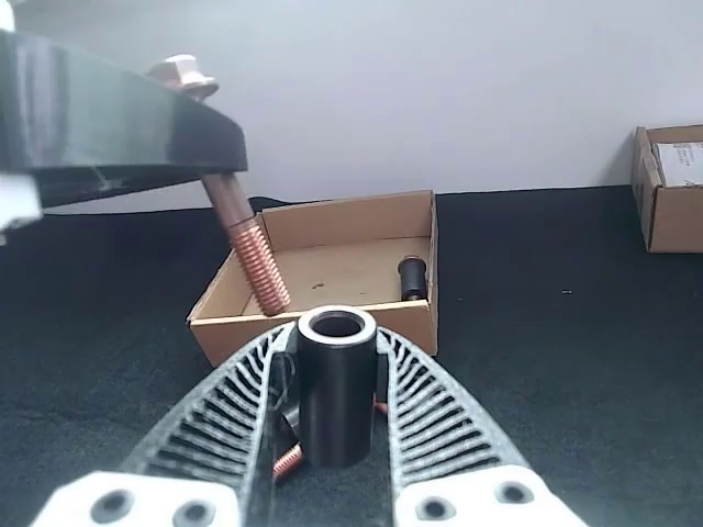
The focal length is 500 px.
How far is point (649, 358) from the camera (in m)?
0.275
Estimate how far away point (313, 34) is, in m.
0.445
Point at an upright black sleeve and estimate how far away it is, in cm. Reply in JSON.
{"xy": [335, 401], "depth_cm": 12.1}
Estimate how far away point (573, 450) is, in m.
0.241
